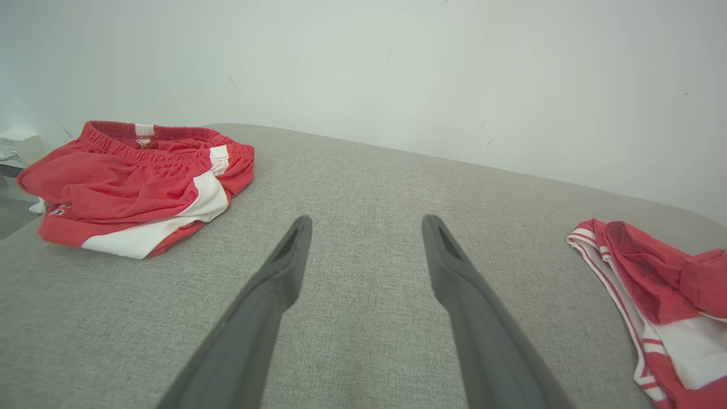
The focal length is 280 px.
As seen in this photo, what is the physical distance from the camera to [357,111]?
1.959ft

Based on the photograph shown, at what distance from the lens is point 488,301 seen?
0.068 m

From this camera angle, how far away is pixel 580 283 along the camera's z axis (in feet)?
0.824

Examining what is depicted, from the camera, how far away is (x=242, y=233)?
24.2 centimetres

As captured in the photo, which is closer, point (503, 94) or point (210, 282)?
point (210, 282)

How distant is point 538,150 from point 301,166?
56.5cm

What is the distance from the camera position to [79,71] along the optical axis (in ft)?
1.888

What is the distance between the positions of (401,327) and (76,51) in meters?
0.867

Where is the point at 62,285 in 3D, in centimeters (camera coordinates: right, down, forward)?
(-21.8, 5.1, 18.4)

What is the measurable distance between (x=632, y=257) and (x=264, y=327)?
33.6 cm

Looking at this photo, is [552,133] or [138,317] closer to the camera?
[138,317]

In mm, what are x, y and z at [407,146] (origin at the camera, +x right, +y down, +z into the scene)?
(103, -162, 635)

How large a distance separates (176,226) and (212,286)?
6.3cm

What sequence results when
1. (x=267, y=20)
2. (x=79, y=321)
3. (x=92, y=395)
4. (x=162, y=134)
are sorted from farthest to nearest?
(x=267, y=20) > (x=162, y=134) > (x=79, y=321) > (x=92, y=395)

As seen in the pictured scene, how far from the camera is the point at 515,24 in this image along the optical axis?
496 millimetres

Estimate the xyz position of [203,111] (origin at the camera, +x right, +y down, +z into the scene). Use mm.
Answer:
(-366, -239, 613)

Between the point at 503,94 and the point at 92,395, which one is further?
the point at 503,94

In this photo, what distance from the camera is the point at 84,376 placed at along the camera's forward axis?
0.147 m

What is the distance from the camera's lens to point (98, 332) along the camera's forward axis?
0.165 metres

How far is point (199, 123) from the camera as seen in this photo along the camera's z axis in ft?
2.063

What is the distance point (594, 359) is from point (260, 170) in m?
0.368

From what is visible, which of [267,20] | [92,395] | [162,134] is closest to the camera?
[92,395]

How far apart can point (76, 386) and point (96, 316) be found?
0.146ft
